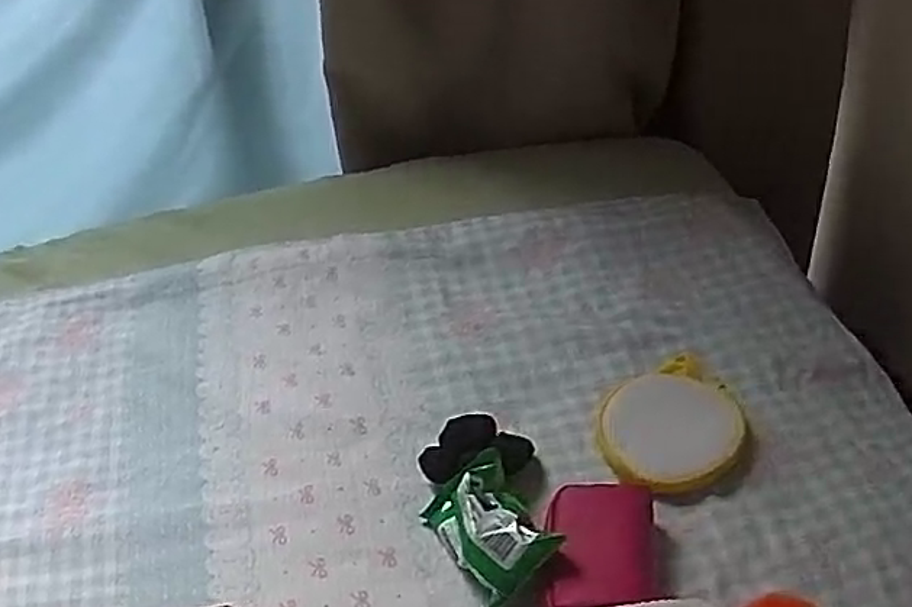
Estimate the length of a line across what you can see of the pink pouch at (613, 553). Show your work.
True span ≈ 6.1 cm
Edges: (557, 557), (656, 551)
Apparent span = √((656 - 557)² + (557 - 551)²) = 99 px
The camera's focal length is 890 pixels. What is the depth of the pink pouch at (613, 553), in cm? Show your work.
Depth = focal length × true span / apparent span = 890 × 6.1 / 99 = 54.8 cm
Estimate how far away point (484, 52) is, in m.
0.875
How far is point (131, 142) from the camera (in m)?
1.074
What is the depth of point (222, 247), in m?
0.850
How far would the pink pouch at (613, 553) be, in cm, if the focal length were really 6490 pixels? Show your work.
Depth = focal length × true span / apparent span = 6490 × 6.1 / 99 = 399.9 cm
